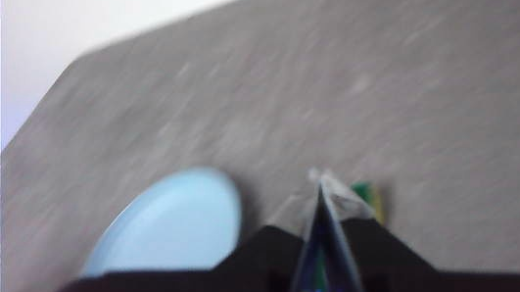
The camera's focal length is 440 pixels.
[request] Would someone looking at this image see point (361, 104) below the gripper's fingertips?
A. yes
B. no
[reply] B
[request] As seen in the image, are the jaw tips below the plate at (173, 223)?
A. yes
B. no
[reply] B
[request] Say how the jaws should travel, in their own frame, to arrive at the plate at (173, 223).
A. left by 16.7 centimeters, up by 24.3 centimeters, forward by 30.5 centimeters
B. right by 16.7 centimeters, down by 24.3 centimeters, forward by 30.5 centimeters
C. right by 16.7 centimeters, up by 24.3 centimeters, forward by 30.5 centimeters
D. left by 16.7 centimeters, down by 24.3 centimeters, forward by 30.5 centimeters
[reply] D
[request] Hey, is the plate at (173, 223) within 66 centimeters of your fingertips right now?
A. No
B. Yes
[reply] B
